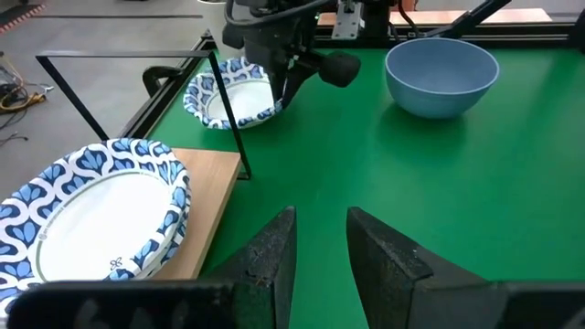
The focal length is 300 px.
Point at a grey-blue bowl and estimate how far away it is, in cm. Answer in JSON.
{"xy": [441, 69], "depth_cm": 46.8}
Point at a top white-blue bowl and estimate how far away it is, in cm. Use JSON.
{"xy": [202, 109], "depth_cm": 47.9}
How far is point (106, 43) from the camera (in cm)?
285.1
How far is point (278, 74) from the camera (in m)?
0.409
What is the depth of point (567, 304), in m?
0.036
